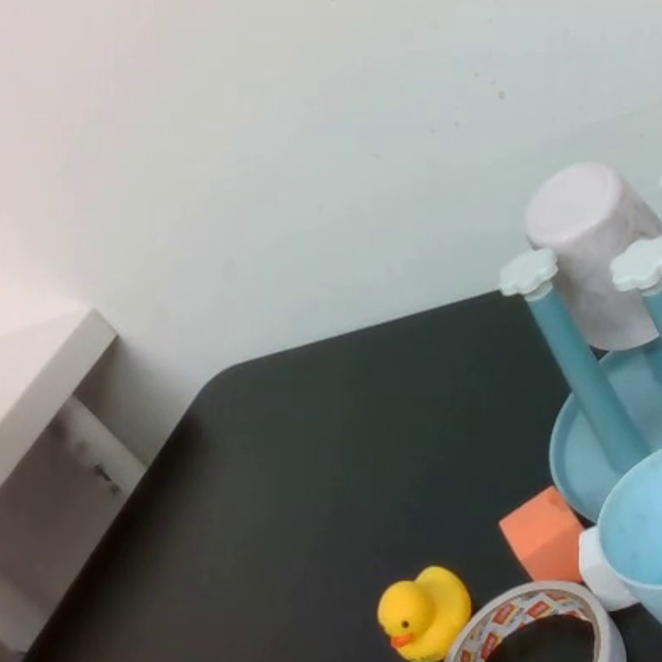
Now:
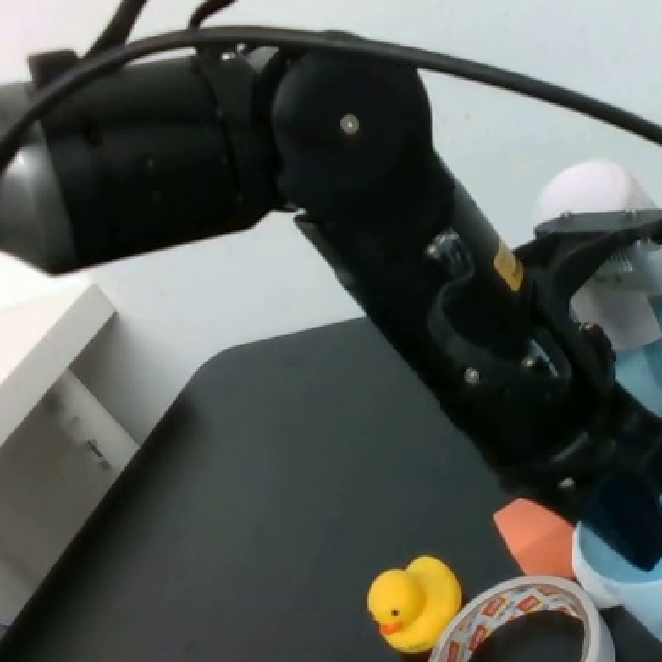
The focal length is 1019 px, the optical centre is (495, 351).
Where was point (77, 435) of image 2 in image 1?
[84, 460]
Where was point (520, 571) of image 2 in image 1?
[528, 577]
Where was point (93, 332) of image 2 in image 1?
[96, 357]
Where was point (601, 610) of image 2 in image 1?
[611, 612]
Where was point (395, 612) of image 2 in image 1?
[405, 623]
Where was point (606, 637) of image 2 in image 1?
[617, 640]
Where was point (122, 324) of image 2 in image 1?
[125, 347]
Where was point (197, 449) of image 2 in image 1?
[203, 469]
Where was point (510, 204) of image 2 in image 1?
[501, 212]
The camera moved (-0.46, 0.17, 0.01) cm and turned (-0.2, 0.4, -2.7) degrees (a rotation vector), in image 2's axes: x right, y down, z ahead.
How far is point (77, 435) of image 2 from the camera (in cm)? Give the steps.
In image 1: (84, 460)
Lens distortion: small
Corrected for the turn = (84, 460) rotated by (0.2, -0.4, 2.7) degrees = (71, 437)
Parallax in x = 71 - 77 = -6 px, too small to triangulate
Estimated depth ~ 101.7 cm
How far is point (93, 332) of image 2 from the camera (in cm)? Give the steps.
In image 1: (96, 357)
Lens distortion: small
Corrected for the turn = (96, 357) rotated by (0.2, -0.4, 2.7) degrees = (88, 334)
Parallax in x = 88 - 93 = -5 px, too small to triangulate
Estimated depth ~ 94.5 cm
